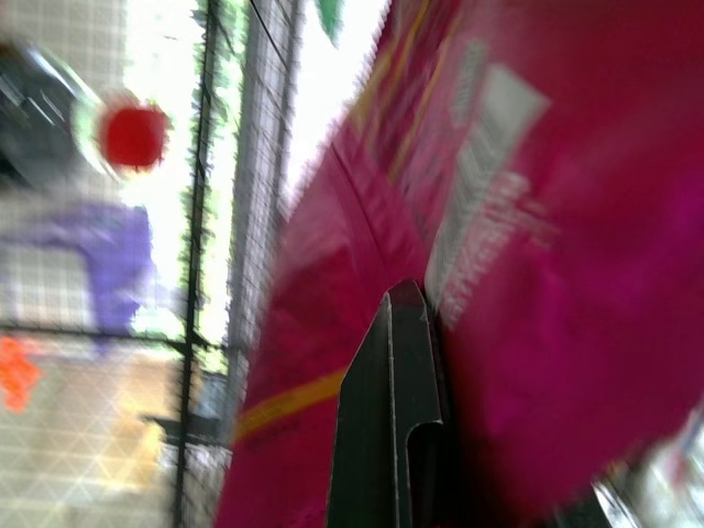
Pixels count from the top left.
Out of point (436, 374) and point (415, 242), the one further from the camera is point (415, 242).
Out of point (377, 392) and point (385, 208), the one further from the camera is point (385, 208).
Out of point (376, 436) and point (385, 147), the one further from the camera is point (385, 147).
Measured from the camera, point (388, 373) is 7 cm away.
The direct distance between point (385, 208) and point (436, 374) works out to 7 cm.
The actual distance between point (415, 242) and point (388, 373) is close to 5 cm.
